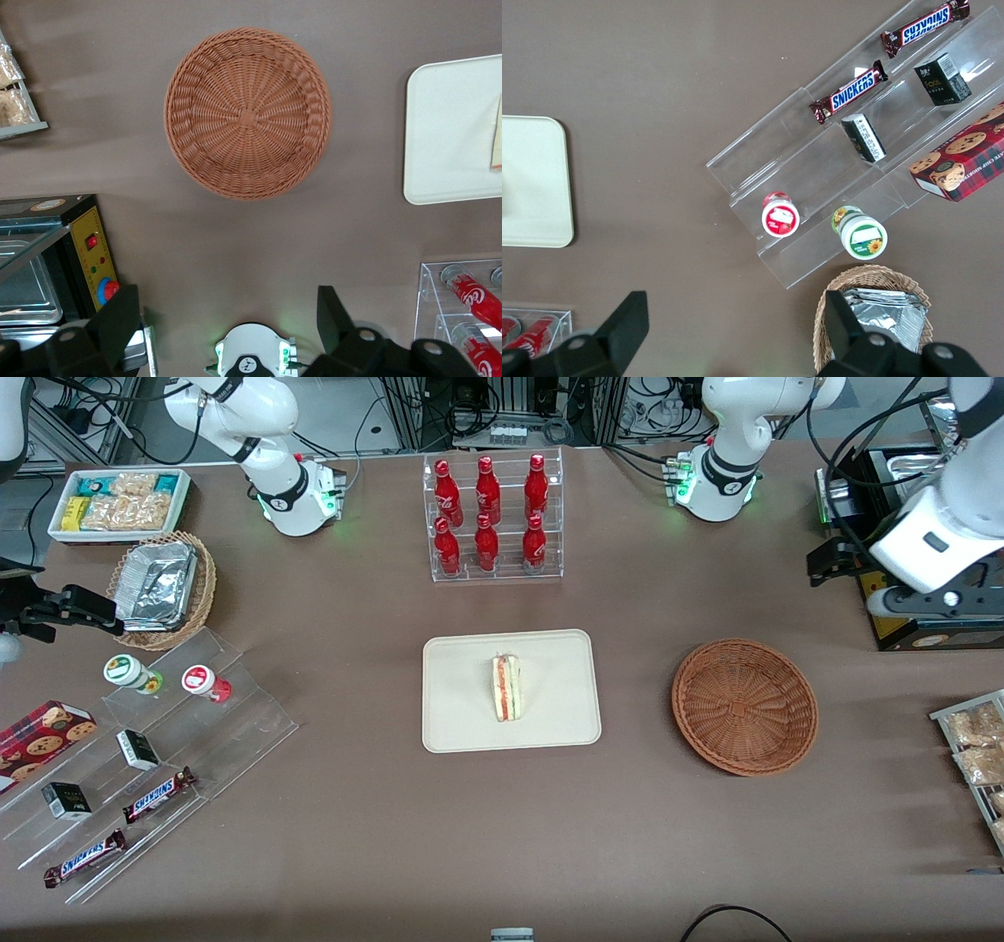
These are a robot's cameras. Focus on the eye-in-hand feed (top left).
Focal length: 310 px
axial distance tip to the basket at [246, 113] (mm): 428
